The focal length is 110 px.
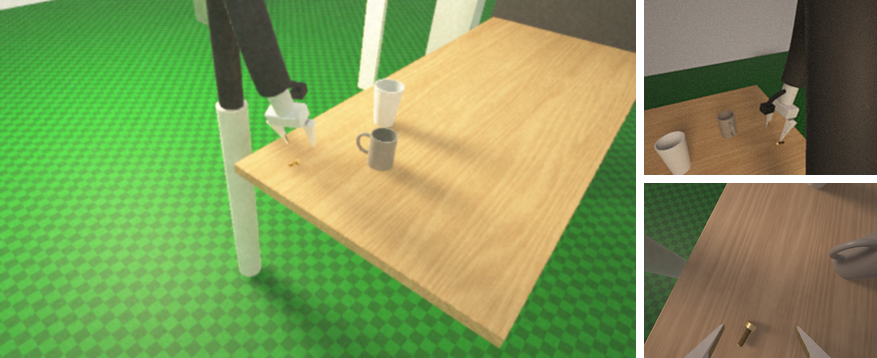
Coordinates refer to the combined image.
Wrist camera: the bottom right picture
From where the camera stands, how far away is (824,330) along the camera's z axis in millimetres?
168

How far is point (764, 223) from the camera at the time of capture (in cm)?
18.9

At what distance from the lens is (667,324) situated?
0.442ft

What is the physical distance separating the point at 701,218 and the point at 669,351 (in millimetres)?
1062

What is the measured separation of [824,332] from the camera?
167 millimetres

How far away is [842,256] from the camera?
172 mm

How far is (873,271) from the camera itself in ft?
0.475

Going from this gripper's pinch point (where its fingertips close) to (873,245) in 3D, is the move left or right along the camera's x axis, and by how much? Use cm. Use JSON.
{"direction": "right", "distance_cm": 13.3}

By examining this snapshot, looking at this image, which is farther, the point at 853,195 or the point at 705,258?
the point at 853,195

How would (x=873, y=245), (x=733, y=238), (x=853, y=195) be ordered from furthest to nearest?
(x=853, y=195)
(x=733, y=238)
(x=873, y=245)

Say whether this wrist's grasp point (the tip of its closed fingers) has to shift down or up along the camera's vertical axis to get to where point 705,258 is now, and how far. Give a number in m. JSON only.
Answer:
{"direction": "up", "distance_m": 0.071}

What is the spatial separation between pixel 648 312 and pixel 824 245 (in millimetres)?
1086

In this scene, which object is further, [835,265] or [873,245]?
[835,265]

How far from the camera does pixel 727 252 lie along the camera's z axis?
0.167 metres

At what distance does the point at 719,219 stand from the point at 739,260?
7.6cm

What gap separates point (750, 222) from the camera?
0.606 ft

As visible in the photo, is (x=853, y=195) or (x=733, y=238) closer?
(x=733, y=238)

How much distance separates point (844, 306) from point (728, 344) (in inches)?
7.59

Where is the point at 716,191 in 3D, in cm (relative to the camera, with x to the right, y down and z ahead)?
(-42.0, -74.5, 101.6)

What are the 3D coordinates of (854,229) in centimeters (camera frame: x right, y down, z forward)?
(19.6, -8.5, 22.3)

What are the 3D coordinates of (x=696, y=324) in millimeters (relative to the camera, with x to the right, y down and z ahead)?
(-84, 70, 140)

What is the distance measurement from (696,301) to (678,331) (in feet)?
0.129

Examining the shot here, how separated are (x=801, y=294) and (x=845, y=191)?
0.261 meters

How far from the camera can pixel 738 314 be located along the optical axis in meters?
0.151

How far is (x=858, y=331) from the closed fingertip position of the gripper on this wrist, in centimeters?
18.5

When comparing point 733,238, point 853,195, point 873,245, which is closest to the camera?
point 873,245

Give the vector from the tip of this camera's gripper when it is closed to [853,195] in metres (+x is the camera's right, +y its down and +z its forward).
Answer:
(0.213, -0.224, 0.142)
